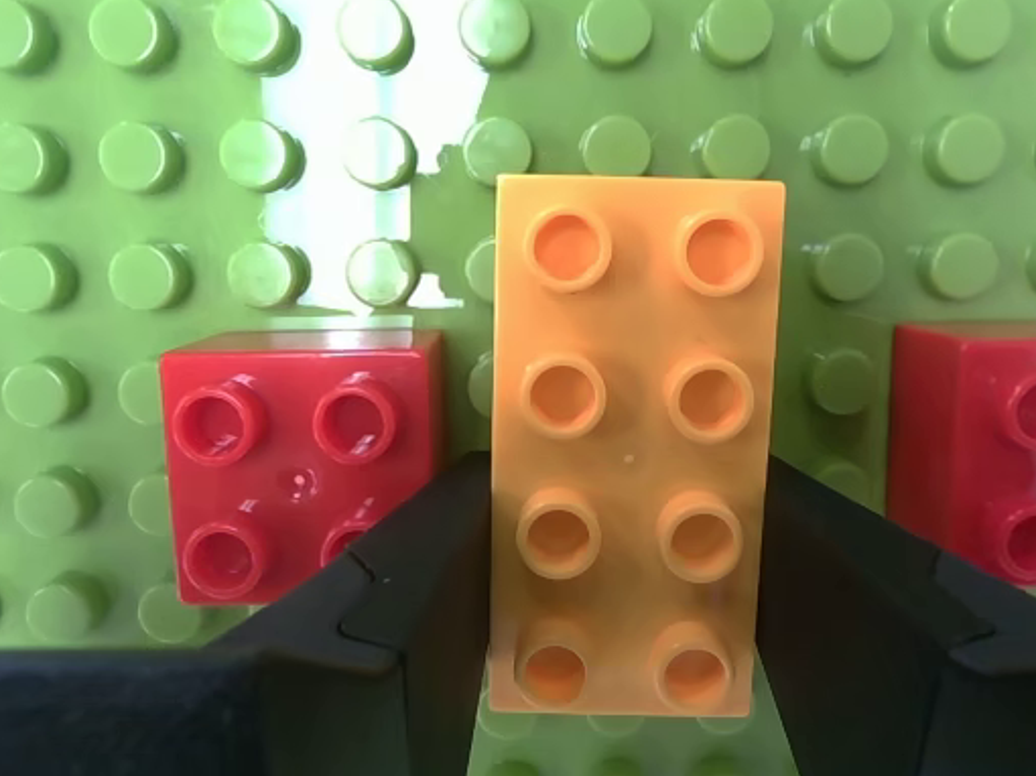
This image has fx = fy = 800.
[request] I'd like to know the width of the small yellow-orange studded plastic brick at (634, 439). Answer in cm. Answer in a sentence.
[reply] To fit around the small yellow-orange studded plastic brick at (634, 439), the fingers should spread 3.2cm.
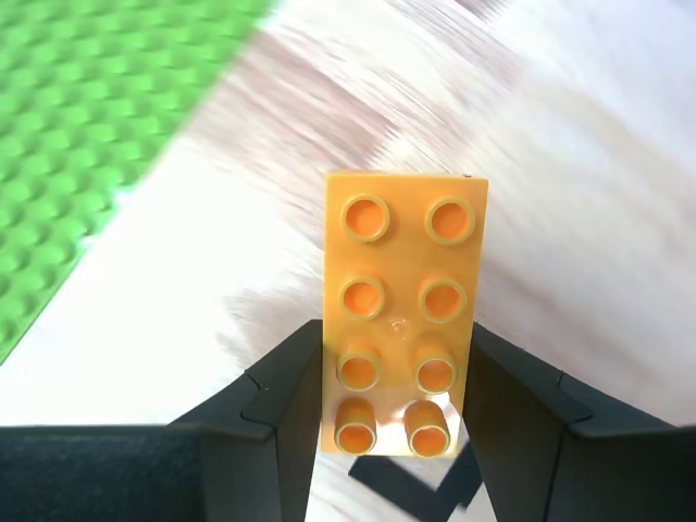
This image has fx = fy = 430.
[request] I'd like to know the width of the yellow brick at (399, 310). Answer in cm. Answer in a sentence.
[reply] To fit around the yellow brick at (399, 310), the fingers should spread 3.2cm.
